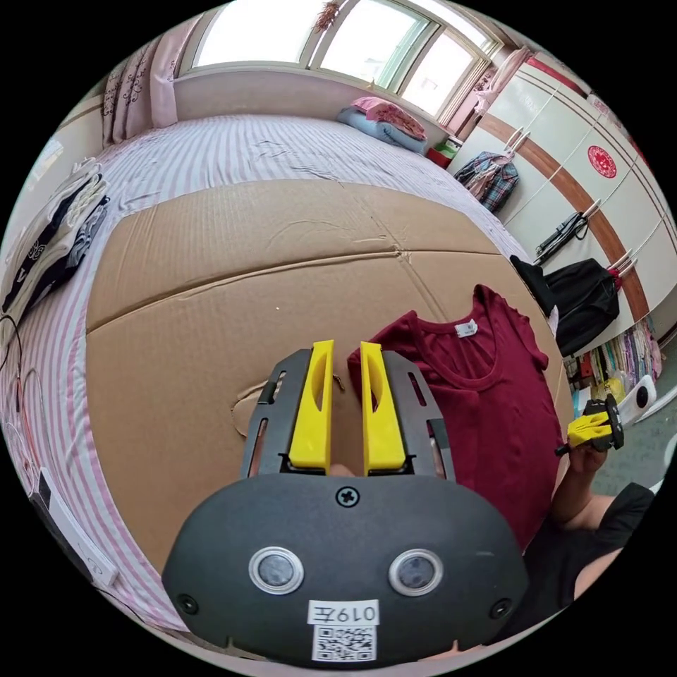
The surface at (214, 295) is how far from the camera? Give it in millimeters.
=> about 296 millimeters
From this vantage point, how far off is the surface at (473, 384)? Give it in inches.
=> about 14.6 inches
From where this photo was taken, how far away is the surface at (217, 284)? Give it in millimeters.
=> about 305 millimeters
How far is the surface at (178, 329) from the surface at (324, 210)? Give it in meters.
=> about 0.461 meters
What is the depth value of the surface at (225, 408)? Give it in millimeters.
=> about 238 millimeters
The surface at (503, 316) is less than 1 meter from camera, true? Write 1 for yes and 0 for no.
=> 1
